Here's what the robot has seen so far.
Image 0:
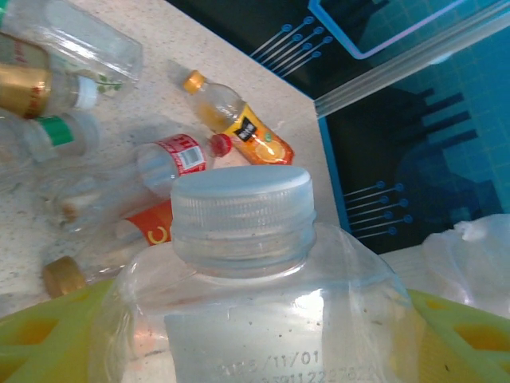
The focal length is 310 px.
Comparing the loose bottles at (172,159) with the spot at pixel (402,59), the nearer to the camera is the loose bottles at (172,159).
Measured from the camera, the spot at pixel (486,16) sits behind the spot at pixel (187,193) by 52.5 cm.
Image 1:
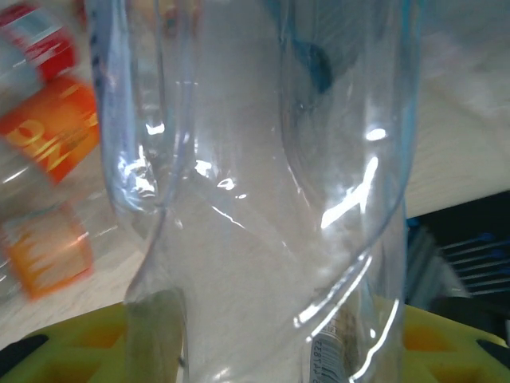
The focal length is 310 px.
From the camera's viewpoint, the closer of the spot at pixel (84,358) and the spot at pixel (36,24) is the spot at pixel (84,358).
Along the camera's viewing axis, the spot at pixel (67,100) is 23.5 cm out.
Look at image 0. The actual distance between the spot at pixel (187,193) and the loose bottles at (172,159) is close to 24.5 cm.
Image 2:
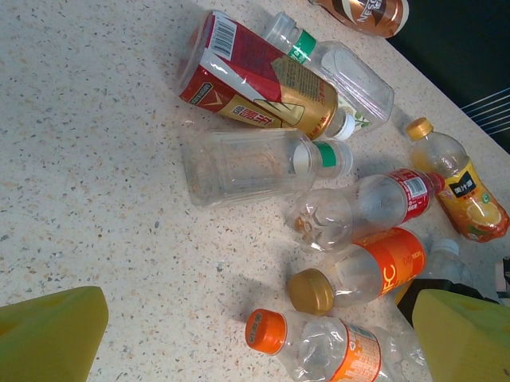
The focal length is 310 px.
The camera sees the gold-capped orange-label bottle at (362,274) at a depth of 27.7 cm.
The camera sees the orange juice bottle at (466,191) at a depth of 42.1 cm.
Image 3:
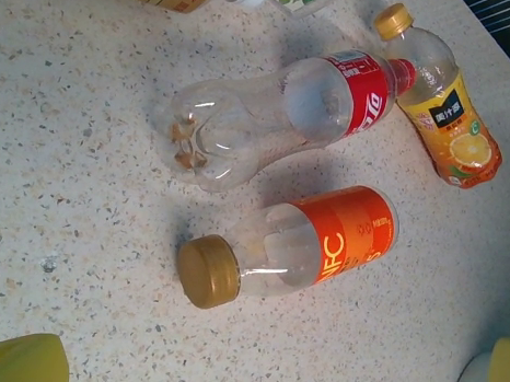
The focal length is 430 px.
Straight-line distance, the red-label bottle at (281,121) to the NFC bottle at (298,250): 7.8 cm.
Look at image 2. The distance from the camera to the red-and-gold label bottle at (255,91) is 25.0 cm.
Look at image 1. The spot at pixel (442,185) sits 32.9 cm from the camera.
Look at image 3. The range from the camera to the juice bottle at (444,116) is 40.1 cm.
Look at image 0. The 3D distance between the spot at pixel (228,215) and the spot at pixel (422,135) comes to 72.5 cm.
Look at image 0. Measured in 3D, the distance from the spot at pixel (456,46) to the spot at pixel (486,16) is 6.5 cm.
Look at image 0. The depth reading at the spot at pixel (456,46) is 65.0 cm.
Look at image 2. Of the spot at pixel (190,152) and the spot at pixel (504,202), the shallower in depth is the spot at pixel (190,152).
